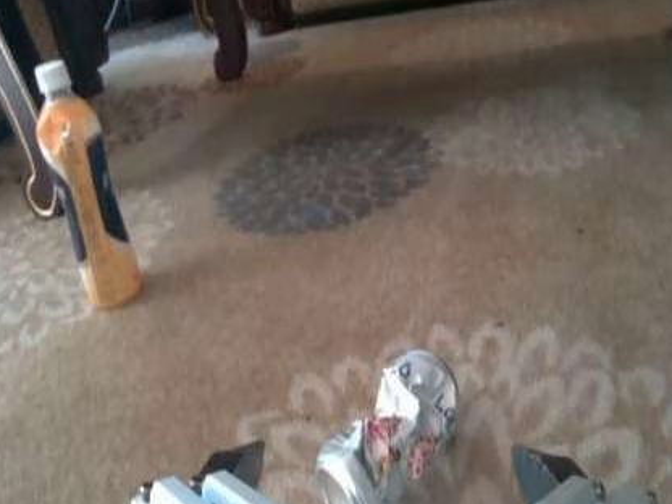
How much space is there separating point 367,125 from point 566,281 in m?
0.536

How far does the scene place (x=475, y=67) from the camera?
1.139m

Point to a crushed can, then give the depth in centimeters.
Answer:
(388,432), 35.0 centimeters

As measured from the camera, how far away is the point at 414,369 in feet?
1.249

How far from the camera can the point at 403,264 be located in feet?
1.962

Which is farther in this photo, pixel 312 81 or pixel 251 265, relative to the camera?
pixel 312 81

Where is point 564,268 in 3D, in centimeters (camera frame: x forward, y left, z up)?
(53.2, -23.7, -1.3)

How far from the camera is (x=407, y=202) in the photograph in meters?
0.714

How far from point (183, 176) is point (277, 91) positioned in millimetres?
418

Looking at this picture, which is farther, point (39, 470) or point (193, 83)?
point (193, 83)

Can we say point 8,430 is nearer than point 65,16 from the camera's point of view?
Yes

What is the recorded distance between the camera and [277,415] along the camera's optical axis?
0.456 m

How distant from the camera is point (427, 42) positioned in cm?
139.7

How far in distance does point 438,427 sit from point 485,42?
1079 mm

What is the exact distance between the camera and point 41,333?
0.635 meters

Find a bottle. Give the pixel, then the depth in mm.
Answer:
(86, 188), 601 mm

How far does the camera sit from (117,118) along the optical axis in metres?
1.380

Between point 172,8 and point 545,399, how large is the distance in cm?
278.4

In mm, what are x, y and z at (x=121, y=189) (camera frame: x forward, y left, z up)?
(960, 378, 82)
